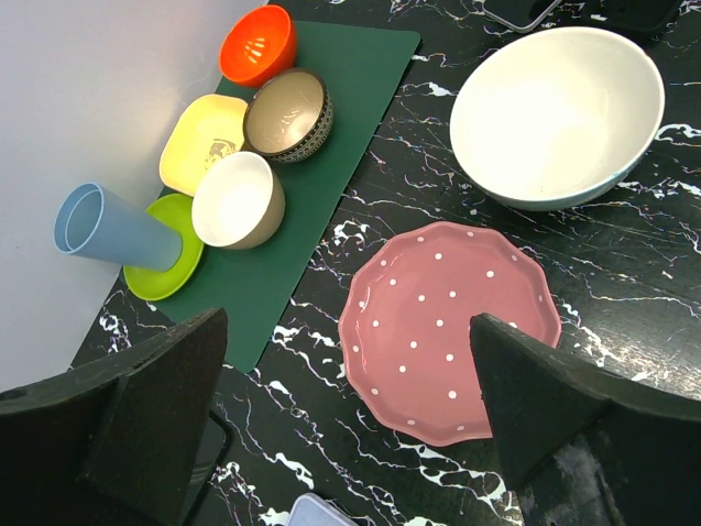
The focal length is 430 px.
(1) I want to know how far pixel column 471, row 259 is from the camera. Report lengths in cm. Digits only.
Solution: 39.5
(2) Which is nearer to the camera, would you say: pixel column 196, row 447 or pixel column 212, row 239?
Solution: pixel column 196, row 447
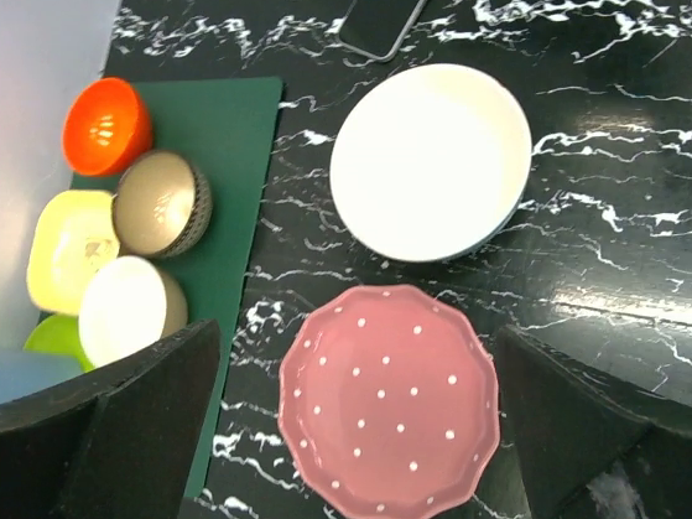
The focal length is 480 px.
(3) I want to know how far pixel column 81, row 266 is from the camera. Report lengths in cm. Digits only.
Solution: 59.2
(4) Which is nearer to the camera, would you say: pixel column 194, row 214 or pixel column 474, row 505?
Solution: pixel column 474, row 505
